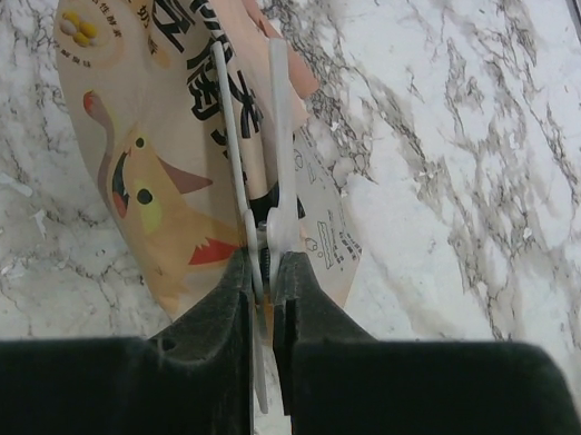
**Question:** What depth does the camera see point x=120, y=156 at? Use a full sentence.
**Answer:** Point x=120, y=156 lies at roughly 205 millimetres from the camera.

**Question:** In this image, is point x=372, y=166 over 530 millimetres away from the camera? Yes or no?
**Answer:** No.

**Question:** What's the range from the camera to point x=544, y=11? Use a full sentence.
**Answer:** Measured from the camera, point x=544, y=11 is 440 millimetres away.

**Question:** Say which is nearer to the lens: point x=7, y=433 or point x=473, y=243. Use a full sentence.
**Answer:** Between point x=7, y=433 and point x=473, y=243, the one closer to the camera is point x=7, y=433.

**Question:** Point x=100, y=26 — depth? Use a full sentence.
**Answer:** The depth of point x=100, y=26 is 181 millimetres.

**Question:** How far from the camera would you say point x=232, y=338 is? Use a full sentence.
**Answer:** The z-distance from the camera to point x=232, y=338 is 79 millimetres.

